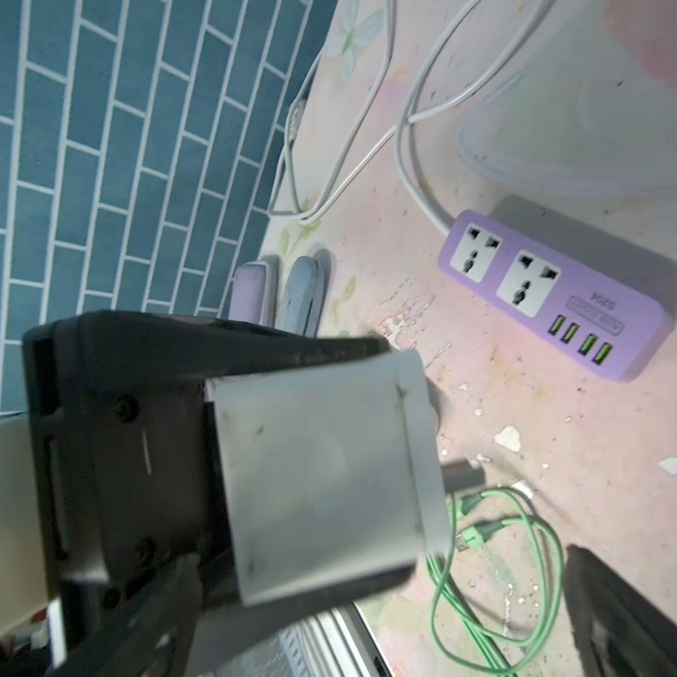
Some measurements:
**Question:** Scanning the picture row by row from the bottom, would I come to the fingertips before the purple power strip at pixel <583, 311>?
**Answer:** yes

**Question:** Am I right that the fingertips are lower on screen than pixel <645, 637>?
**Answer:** no

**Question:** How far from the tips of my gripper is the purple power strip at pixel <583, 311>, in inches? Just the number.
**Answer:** 7.9

